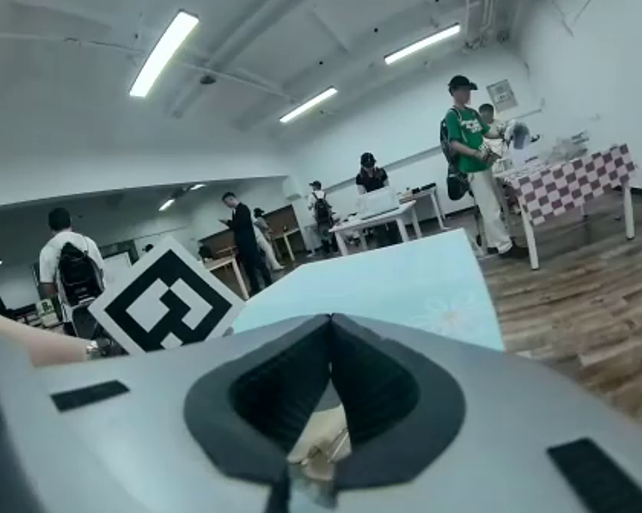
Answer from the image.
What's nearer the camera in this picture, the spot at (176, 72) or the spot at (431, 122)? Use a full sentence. Of the spot at (176, 72) and the spot at (431, 122), nearest the camera position is the spot at (176, 72).
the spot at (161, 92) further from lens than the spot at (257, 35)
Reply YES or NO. YES
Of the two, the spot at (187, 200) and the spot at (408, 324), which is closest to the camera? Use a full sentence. In the comparison between the spot at (187, 200) and the spot at (408, 324), the closer to the camera is the spot at (408, 324).
